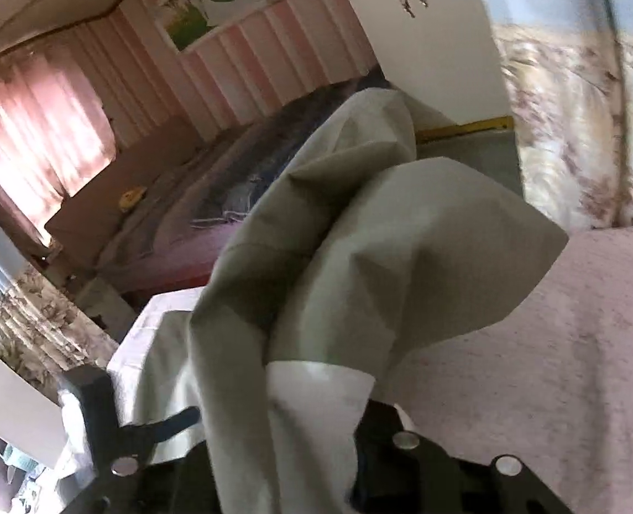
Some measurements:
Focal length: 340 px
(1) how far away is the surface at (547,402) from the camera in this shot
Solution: Approximately 8.7 inches.
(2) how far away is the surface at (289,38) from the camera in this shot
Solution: Approximately 102.2 inches.
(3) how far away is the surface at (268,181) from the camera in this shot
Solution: Approximately 58.3 inches.
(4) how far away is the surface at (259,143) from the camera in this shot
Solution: Approximately 84.3 inches.
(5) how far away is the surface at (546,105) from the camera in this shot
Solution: Approximately 11.9 inches.
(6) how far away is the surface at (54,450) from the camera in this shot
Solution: Approximately 41.5 inches.
